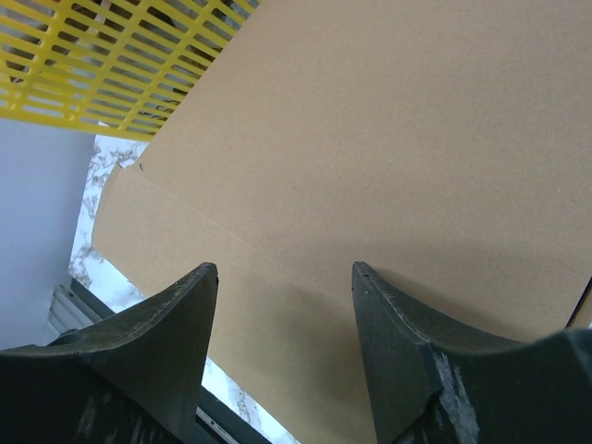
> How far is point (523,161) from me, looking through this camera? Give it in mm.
130 mm.
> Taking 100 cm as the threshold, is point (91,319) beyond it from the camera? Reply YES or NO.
NO.
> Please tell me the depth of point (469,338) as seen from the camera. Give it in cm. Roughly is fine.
7 cm.
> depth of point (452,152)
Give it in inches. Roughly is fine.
6 in.
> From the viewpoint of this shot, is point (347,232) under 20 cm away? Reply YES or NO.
YES.
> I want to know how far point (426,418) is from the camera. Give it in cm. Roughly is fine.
7 cm.
